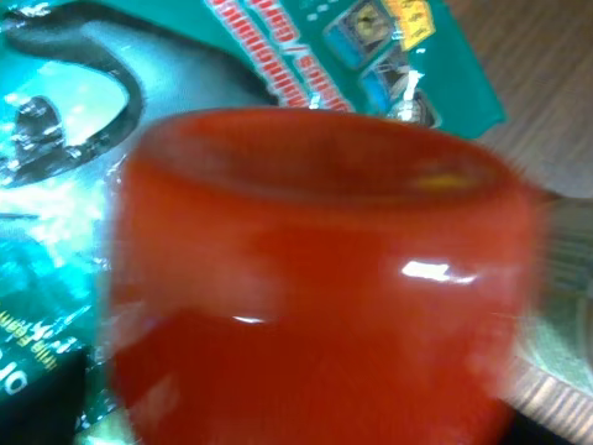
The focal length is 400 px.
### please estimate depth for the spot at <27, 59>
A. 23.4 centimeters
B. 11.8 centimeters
B

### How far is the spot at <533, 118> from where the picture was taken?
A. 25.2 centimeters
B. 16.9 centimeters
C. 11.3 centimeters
B

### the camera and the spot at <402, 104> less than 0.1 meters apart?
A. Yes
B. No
B

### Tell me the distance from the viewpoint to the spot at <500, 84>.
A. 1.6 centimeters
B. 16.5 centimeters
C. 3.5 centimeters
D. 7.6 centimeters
B

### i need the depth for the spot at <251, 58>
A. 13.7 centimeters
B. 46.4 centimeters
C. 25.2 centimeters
A

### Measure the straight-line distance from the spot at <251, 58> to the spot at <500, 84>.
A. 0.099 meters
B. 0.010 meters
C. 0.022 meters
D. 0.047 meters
A

